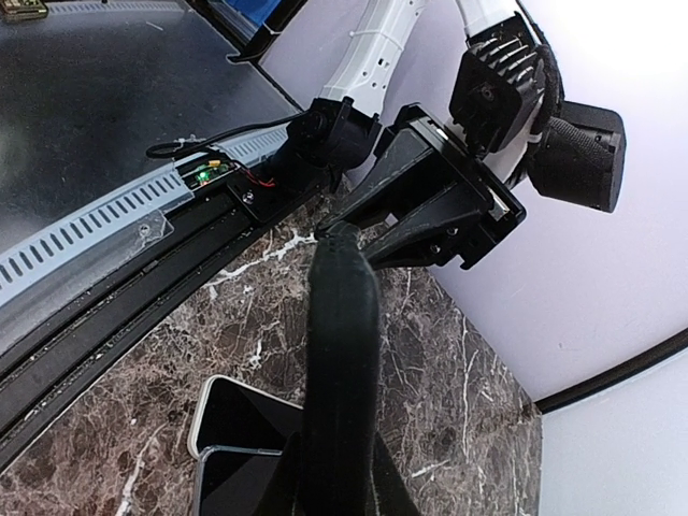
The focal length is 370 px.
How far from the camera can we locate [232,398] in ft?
0.926

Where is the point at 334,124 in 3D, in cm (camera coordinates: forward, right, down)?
(39.0, 0.1, -14.9)

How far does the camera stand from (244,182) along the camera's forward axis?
1.436ft

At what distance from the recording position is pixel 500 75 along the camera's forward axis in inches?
4.96

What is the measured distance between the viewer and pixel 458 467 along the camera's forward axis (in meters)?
0.438

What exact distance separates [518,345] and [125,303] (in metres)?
0.746

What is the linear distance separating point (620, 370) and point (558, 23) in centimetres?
71.6

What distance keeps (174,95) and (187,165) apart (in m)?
0.130

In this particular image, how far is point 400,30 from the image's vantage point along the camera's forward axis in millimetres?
375

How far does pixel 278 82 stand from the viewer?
648 mm

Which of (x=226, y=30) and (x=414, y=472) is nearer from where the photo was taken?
(x=414, y=472)

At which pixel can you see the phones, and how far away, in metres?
(231, 414), 0.274 metres

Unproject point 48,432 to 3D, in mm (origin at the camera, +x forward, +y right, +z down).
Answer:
(180, -195, 119)

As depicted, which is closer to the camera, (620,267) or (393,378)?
(393,378)

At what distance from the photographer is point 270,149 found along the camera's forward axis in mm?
516

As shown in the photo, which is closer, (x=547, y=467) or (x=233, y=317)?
(x=233, y=317)

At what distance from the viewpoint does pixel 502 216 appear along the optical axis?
0.647ft

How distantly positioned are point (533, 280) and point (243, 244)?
0.547 m
